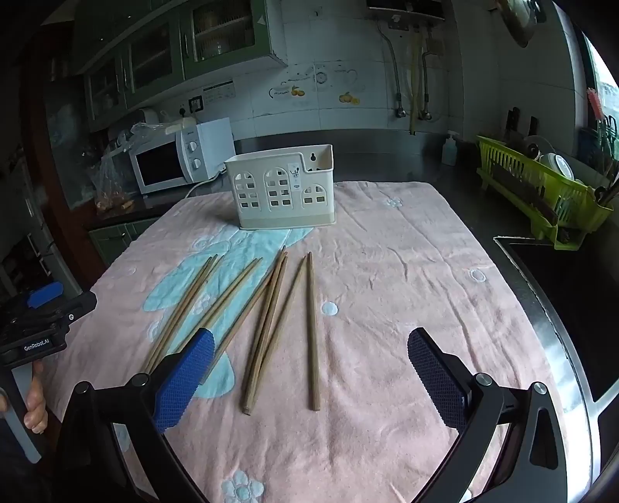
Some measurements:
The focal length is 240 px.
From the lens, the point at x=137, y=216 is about 80.2 cm away.
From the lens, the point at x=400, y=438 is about 15.1 cm away.
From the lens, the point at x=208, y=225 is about 50.5 cm away.
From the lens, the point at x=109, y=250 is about 93.3 cm away.
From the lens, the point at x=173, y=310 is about 30.2 cm away.
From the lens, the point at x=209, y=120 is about 102.3 cm away.
